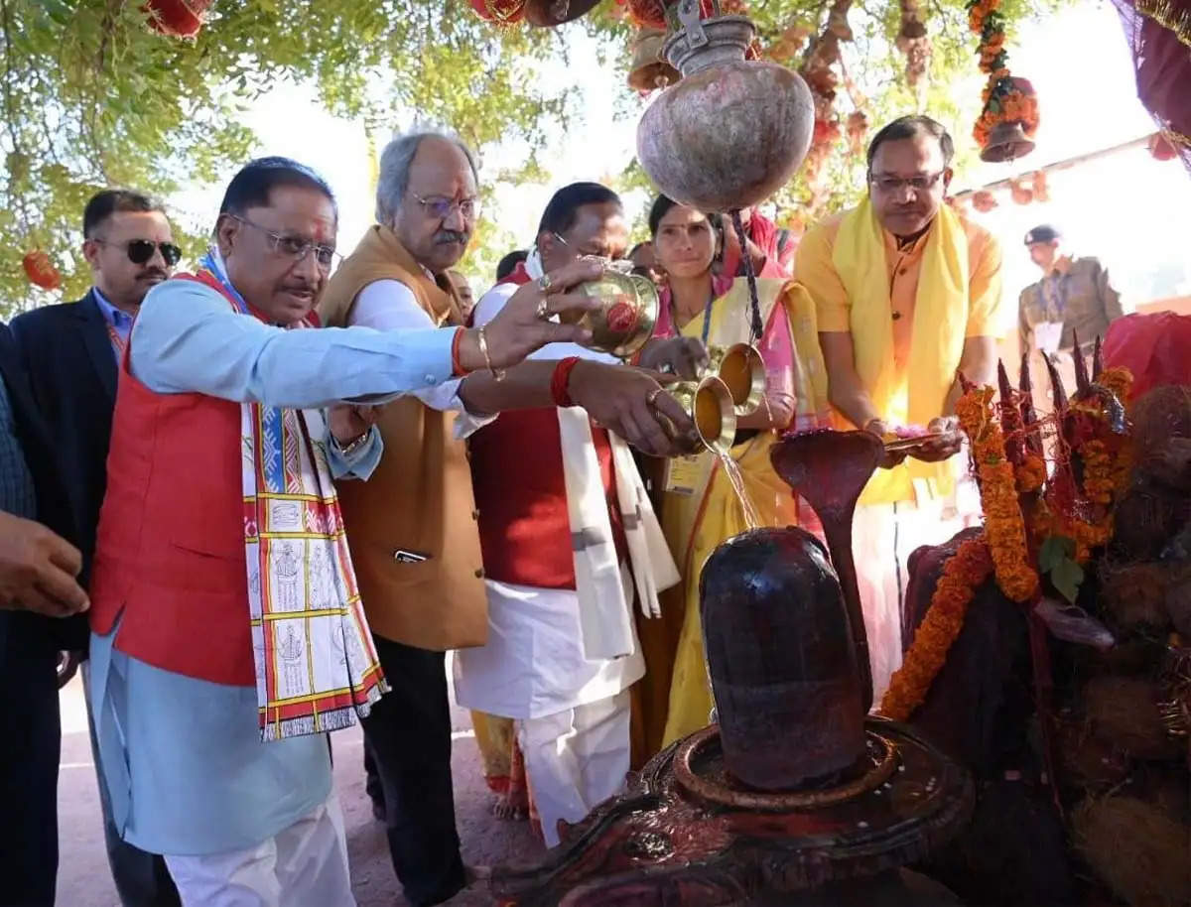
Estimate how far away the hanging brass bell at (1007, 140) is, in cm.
497.7
